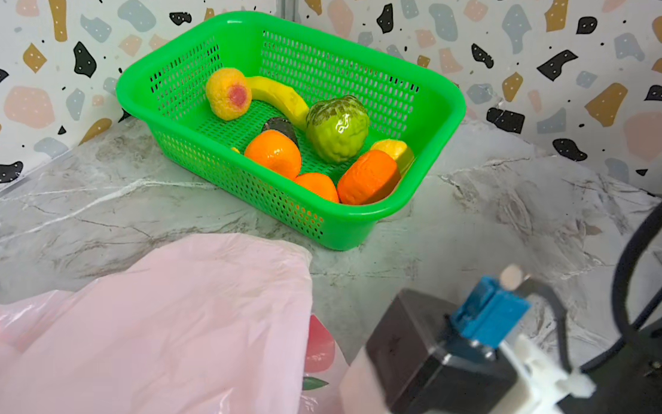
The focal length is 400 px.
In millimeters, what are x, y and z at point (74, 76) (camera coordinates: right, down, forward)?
(-351, -165, 528)

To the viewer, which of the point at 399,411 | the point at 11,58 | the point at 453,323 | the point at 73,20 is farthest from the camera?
the point at 73,20

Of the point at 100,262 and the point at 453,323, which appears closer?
the point at 453,323

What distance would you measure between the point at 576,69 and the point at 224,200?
0.51 m

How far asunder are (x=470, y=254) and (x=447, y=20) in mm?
379

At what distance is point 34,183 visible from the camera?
48.1cm

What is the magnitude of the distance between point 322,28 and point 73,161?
1.686 ft

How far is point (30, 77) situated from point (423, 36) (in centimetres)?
58.2

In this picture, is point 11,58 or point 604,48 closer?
point 11,58

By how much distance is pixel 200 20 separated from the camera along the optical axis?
0.67m

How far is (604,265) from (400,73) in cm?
31.1

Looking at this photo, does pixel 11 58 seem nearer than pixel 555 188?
Yes

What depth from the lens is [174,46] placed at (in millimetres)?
536

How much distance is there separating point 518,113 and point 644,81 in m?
0.15

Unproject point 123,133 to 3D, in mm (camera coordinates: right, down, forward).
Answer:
(-303, -98, 563)

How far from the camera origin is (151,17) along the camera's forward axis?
0.60 metres

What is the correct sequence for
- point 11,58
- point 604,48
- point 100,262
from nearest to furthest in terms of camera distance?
point 100,262 → point 11,58 → point 604,48

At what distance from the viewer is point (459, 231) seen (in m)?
0.50

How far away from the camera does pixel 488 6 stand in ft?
2.13

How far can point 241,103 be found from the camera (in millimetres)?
566

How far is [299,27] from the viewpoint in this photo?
591 millimetres

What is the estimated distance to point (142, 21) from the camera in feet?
1.92

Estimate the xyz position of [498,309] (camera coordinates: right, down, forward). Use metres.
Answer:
(0.049, 0.029, 0.125)
